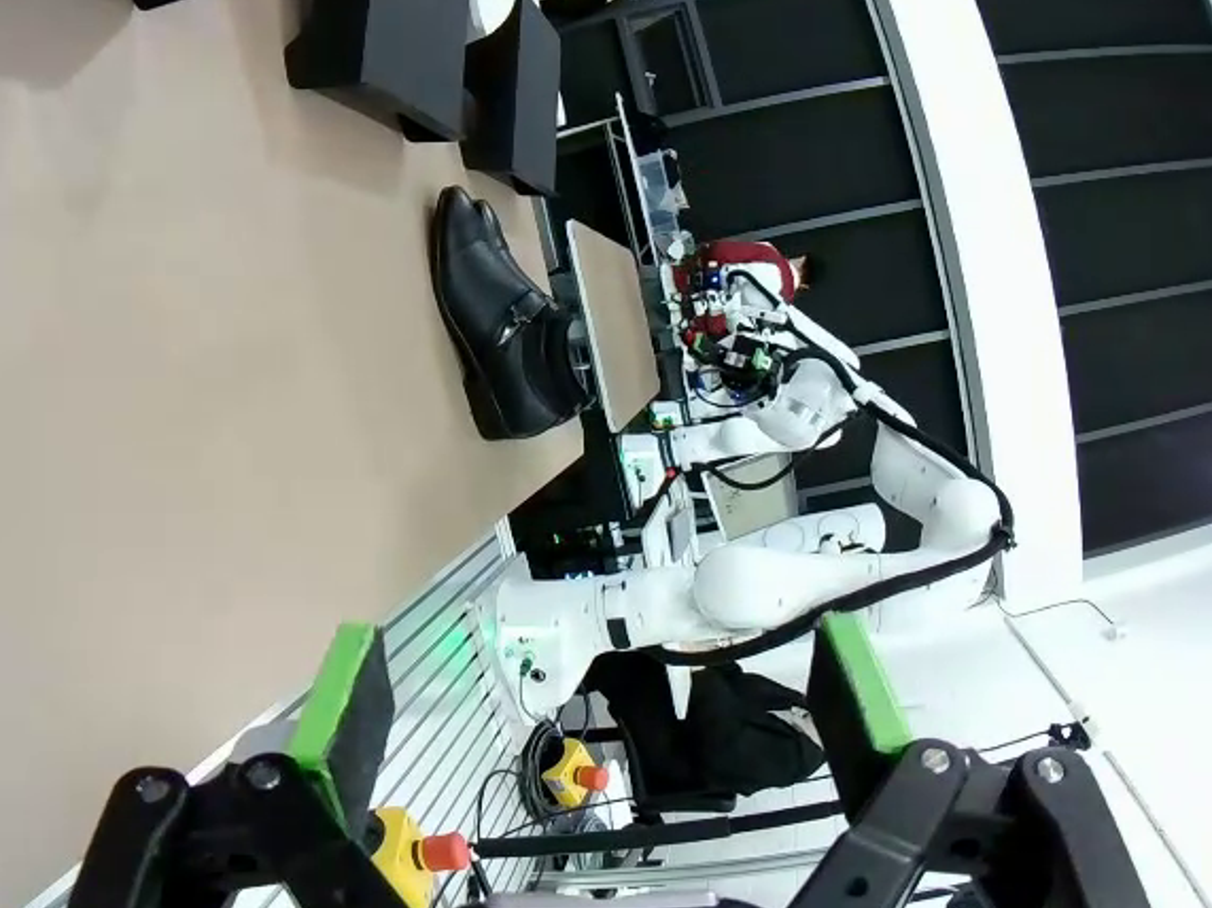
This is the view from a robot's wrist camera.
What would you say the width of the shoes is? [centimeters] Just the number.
10.8

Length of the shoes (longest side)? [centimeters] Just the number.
26.5

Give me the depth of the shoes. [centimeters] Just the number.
75.4

